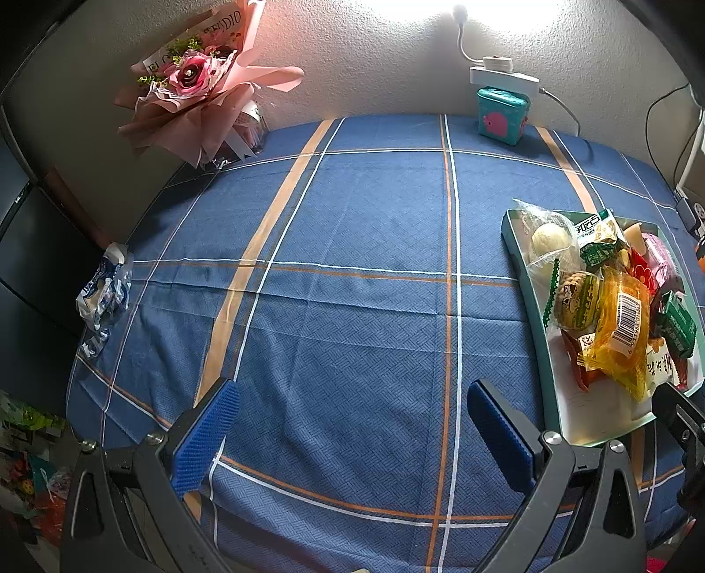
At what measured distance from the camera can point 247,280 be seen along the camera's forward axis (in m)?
0.291

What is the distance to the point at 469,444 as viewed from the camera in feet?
0.562

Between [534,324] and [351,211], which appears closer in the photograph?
[534,324]

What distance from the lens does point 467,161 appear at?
1.056 feet

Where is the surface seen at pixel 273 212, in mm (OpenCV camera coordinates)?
(-106, -123, 342)

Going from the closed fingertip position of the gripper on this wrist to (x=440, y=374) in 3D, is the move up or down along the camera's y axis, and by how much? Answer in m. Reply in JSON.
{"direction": "down", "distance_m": 0.022}

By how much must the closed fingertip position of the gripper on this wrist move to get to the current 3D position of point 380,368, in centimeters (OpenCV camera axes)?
(2.4, 1.9, 8.6)

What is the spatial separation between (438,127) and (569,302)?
1.228 ft

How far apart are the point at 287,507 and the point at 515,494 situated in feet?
0.595

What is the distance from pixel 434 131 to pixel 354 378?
41.2 cm

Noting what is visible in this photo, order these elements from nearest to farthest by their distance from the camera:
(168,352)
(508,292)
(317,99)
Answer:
(508,292) → (168,352) → (317,99)

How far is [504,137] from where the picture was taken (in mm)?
329

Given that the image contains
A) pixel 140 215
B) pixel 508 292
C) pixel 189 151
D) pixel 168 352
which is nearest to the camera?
pixel 508 292

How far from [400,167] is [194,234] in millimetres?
326

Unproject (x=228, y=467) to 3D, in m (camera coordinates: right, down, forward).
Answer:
(-0.111, 0.148, 0.193)

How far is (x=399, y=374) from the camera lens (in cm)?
21.1

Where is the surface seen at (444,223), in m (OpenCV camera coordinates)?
(0.102, -0.088, 0.276)

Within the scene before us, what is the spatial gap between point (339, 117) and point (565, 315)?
1.734ft

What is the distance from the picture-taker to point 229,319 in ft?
0.886

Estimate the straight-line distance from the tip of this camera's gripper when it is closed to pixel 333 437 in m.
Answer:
0.097

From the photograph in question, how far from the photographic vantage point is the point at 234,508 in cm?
17.3

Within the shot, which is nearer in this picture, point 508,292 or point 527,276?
point 527,276

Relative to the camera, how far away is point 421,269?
0.253m

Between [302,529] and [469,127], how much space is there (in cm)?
59.0

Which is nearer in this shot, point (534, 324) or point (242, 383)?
point (534, 324)

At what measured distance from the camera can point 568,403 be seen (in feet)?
0.531

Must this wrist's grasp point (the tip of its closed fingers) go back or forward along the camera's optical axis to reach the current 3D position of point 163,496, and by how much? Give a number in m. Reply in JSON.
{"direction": "back", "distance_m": 0.089}
